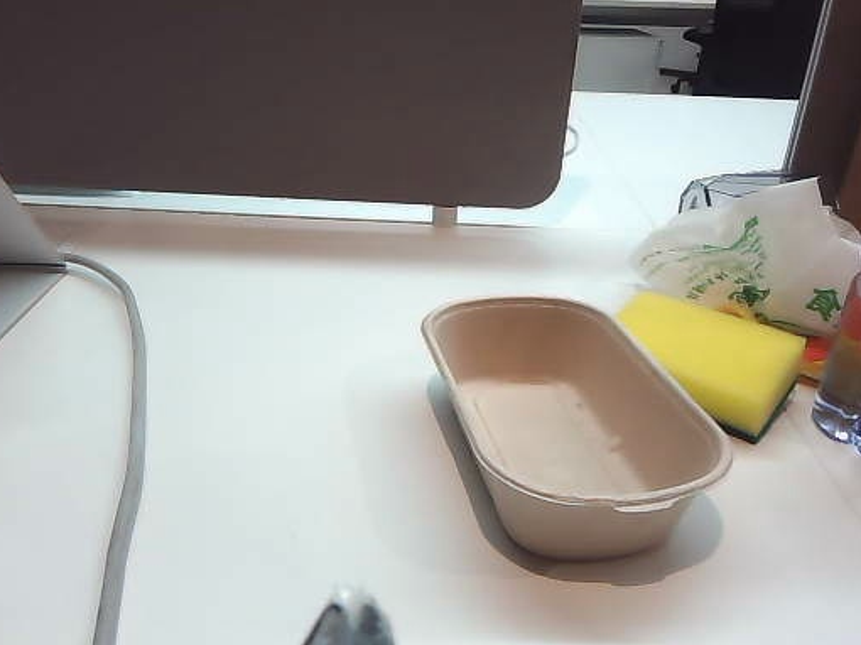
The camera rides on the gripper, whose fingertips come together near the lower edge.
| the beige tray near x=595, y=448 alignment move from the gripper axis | 9.6cm right and 18.6cm down |
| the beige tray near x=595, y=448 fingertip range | 32.5cm |
